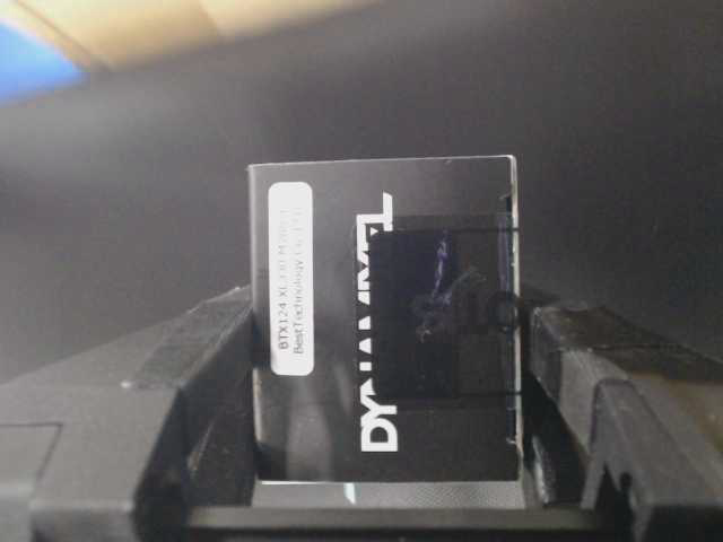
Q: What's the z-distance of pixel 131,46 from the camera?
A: 24.8 centimeters
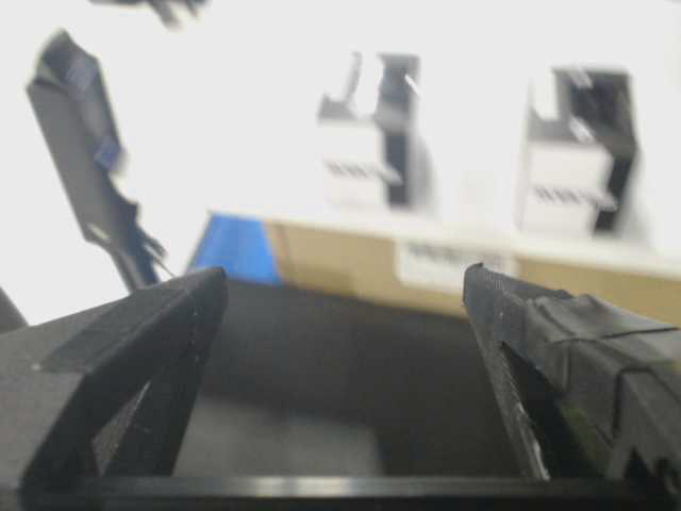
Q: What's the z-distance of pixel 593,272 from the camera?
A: 39.6 centimeters
